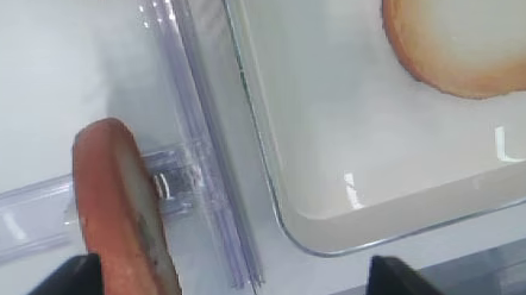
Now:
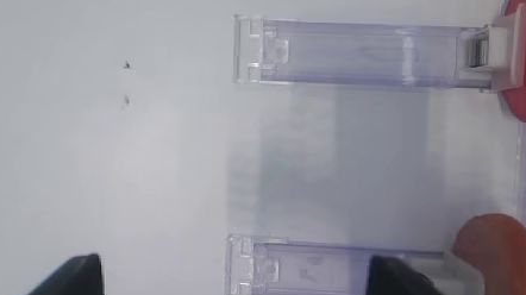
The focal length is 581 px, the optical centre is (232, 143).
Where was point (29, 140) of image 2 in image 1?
out of view
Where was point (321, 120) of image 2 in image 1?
out of view
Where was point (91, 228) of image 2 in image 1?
out of view
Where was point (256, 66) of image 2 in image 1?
out of view
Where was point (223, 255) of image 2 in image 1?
out of view
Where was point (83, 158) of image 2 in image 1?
out of view
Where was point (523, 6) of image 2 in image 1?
out of view
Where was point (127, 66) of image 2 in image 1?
out of view
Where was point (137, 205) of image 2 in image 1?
out of view
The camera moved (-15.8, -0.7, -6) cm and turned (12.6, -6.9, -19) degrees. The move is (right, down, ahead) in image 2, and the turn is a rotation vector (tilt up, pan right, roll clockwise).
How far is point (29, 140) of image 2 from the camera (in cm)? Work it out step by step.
Same point in image 1: out of view, so can't triangulate
Depth by eye ≈ 34.7 cm
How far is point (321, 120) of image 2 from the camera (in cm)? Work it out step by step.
Same point in image 1: out of view, so can't triangulate
Depth by eye ≈ 34.0 cm
